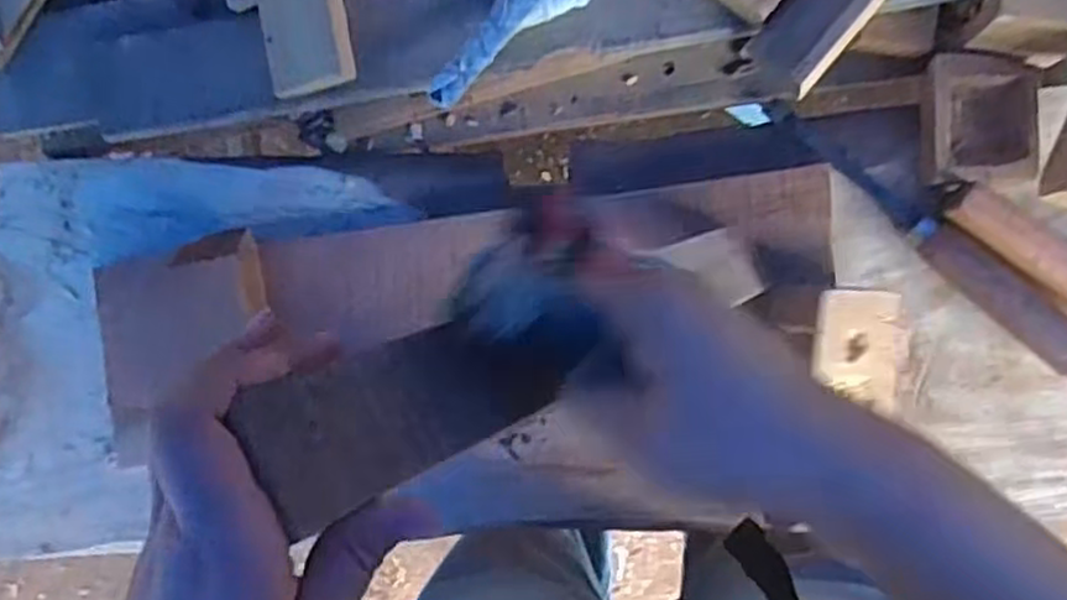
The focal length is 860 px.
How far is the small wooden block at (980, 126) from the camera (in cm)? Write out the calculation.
Endpoints: (980, 54), (980, 181)
True size ≈ 8.3 cm
Size in pixels = 181 - 54 = 127 px
Depth = focal length × true size / size in pixels = 860 × 8.3 / 127 = 56.2 cm
